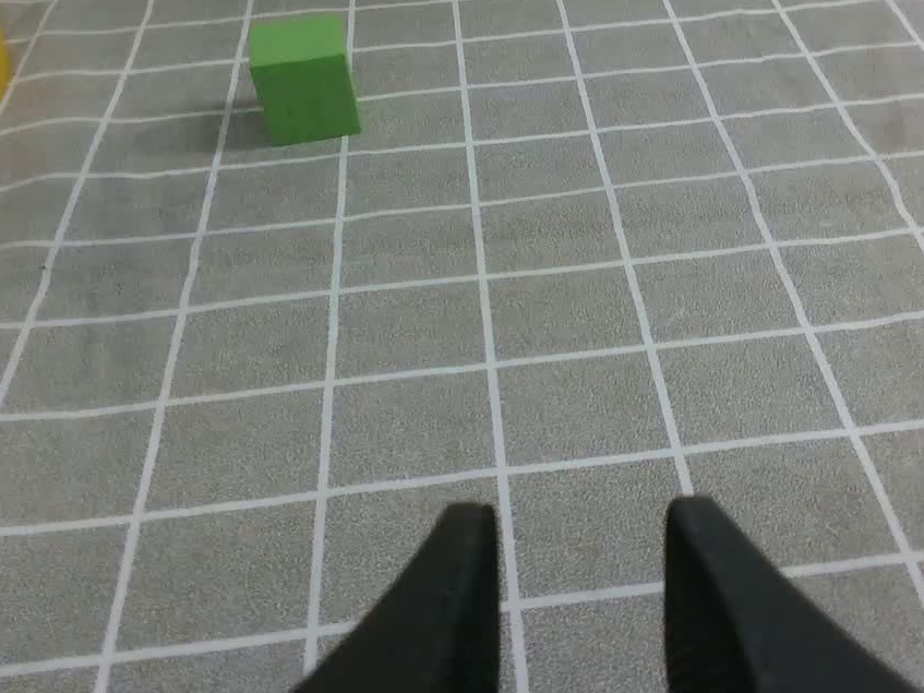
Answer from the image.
(1) Tell me if the small green cube is wider than 2 inches.
Solution: No
(2) How far from the camera would you say the small green cube is (inches)?
Solution: 13.8 inches
